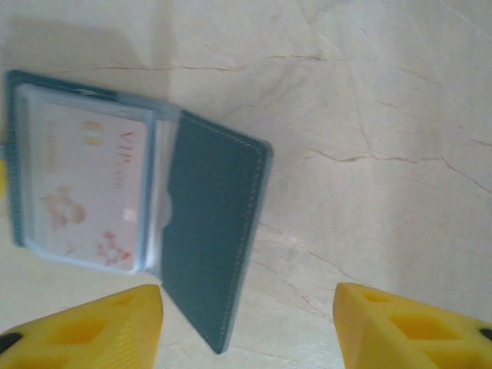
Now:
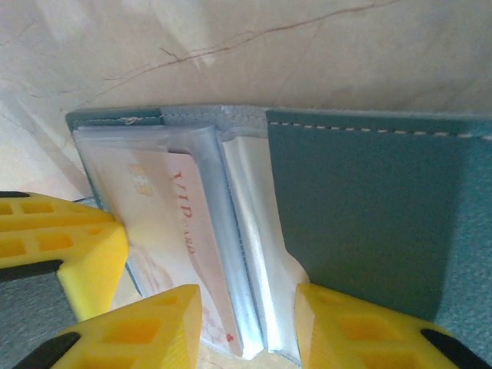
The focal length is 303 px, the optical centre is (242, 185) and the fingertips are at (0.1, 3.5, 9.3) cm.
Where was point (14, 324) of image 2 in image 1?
out of view
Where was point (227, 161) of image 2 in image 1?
[156, 133]
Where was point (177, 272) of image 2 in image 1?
[95, 202]
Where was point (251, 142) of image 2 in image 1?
[170, 125]
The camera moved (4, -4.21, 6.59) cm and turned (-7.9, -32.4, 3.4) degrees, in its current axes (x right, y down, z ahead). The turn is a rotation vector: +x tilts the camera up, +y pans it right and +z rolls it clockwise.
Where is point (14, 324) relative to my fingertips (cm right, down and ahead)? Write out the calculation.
Match in image 1: out of view, so can't triangulate
Depth by eye ≈ 8.2 cm
Right of the camera = (x - centre x) * depth / focal length = (14 - 242) * 8.2 / 303 = -6.2 cm
Down from the camera = (y - centre y) * depth / focal length = (324 - 185) * 8.2 / 303 = 3.8 cm
Offset = (right, down, depth) - fingertips = (-6.2, 3.8, 8.2) - (0.1, 3.5, 9.3) = (-6.3, 0.3, -1.1) cm
Between the fingers? no
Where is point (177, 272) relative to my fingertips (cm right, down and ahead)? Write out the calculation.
Match in image 1: (95, 202)
Lens distortion: small
Corrected for the turn = (95, 202) rotated by (7.9, 32.4, -3.4) degrees = (277, 162)
Disparity in y = 162 - 272 = -110 px
Pixels from centre = 162 - 185 = -23 px
Depth = (focal length * move down - pixels from centre * move ahead) / disparity = (303 * (-4.21) - (-23) * 6.59) / (-110) = (-1275.63 - (-151.57)) / (-110) = -1124.06 / (-110) = 10.2 cm
Right of the camera = (x - centre x) * depth / focal length = (177 - 242) * 10.2 / 303 = -2.2 cm
Down from the camera = (y - centre y) * depth / focal length = (272 - 185) * 10.2 / 303 = 2.9 cm
Offset = (right, down, depth) - fingertips = (-2.2, 2.9, 10.2) - (0.1, 3.5, 9.3) = (-2.3, -0.6, 0.9) cm
Between the fingers? maybe
